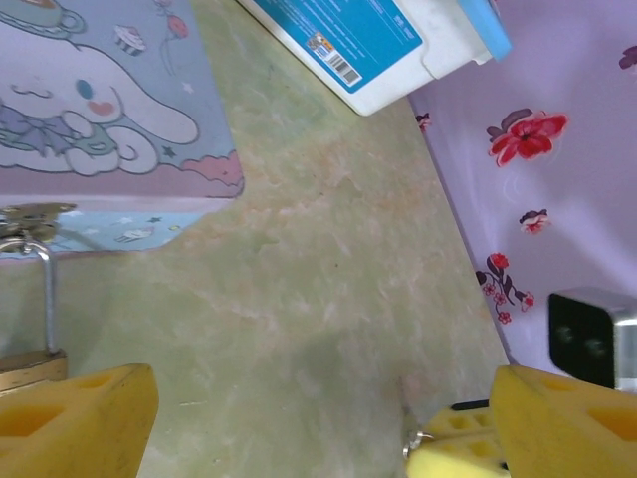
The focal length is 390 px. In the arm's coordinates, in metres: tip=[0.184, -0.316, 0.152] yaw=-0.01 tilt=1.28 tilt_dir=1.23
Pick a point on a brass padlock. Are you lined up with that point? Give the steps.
Brass padlock: pixel (27, 368)
Where the gripper would land if lowered straight down: (94, 426)
Gap right in the image ~ -0.038 m
Gap up in the image ~ 0.013 m
Image right, in the arm's axes = (cos(yaw), sin(yaw)) = (cos(-0.01), sin(-0.01)) = (1.000, -0.010)
Image up, in the arm's axes = (-sin(yaw), cos(yaw)) = (0.010, 1.000)
Move = gap right * image right + gap up * image up = -0.038 * (1.000, -0.010) + 0.013 * (0.010, 1.000) = (-0.038, 0.013) m
Target = tip + move = (0.184, -0.316) + (-0.038, 0.013) = (0.146, -0.303) m
Distance to move = sqrt((-0.038)**2 + 0.013**2) = 0.040 m
Lined up (within 0.02 m)? 0.040 >= 0.02, so no
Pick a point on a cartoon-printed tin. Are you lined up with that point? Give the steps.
Cartoon-printed tin: pixel (115, 131)
Where the gripper would land if lowered straight down: (94, 426)
Gap right in the image ~ -0.054 m (as if seen from straight overhead; perspective puts the point's pixel right of the landing spot)
Gap up in the image ~ 0.088 m
Image right, in the arm's axes = (cos(yaw), sin(yaw)) = (cos(-0.01), sin(-0.01)) = (1.000, -0.010)
Image up, in the arm's axes = (-sin(yaw), cos(yaw)) = (0.010, 1.000)
Move = gap right * image right + gap up * image up = -0.054 * (1.000, -0.010) + 0.088 * (0.010, 1.000) = (-0.053, 0.089) m
Target = tip + move = (0.184, -0.316) + (-0.053, 0.089) = (0.131, -0.227) m
Distance to move = sqrt((-0.053)**2 + 0.089**2) = 0.104 m
Lined up (within 0.02 m)? 0.104 >= 0.02, so no
